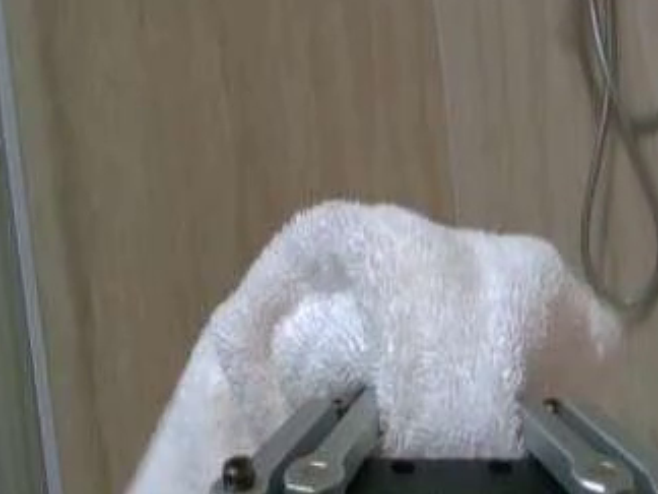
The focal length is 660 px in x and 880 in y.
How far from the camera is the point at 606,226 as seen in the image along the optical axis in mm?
979

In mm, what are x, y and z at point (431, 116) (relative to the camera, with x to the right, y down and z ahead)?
(174, -167, 1105)

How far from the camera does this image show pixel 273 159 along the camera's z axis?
988 millimetres

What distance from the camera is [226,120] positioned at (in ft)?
3.153

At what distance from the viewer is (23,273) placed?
0.492m

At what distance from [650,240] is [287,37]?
582mm

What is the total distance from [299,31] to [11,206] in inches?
22.92

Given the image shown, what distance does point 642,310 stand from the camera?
94.1cm

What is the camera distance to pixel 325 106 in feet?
3.350

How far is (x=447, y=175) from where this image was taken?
112.1 cm

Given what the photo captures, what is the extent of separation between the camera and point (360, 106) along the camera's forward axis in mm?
1045

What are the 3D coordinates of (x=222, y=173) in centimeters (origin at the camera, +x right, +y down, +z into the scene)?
(-15.1, -8.0, 96.3)

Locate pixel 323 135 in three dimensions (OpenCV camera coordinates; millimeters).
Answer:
(-7, -131, 1021)

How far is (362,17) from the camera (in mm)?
1042
